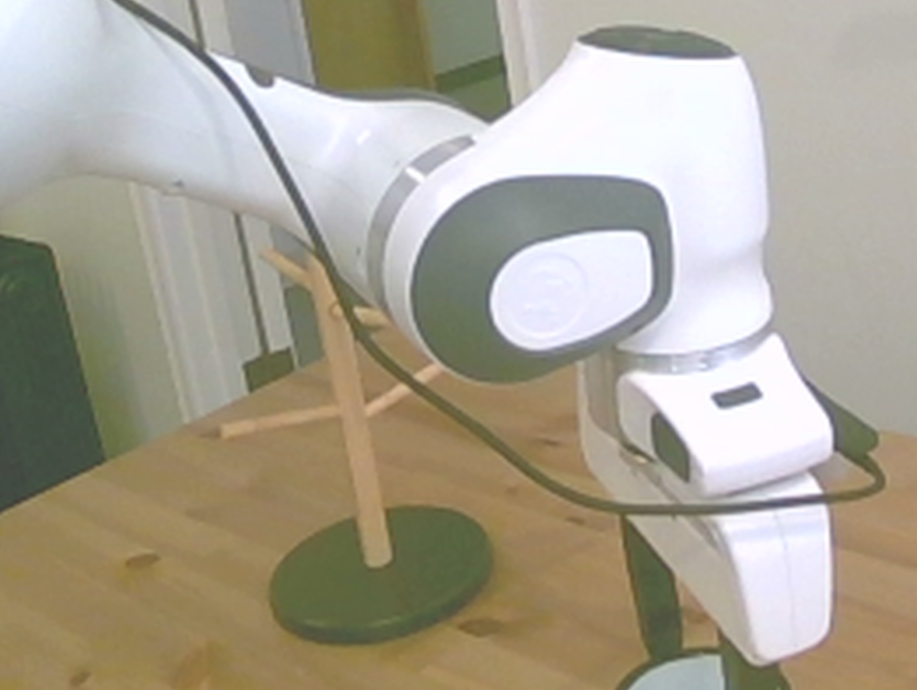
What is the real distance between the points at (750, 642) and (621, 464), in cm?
13.4
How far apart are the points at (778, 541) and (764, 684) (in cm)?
10.8
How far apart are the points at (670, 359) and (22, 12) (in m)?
0.291
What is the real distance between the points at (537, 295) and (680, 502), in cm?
15.5
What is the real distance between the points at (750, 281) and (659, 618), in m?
0.224
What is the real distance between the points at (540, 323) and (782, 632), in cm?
16.6
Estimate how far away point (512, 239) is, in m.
0.513
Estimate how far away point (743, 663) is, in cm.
61.6
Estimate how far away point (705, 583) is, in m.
0.609
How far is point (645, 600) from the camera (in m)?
0.712
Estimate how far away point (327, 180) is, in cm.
60.1
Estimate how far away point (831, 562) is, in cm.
57.0
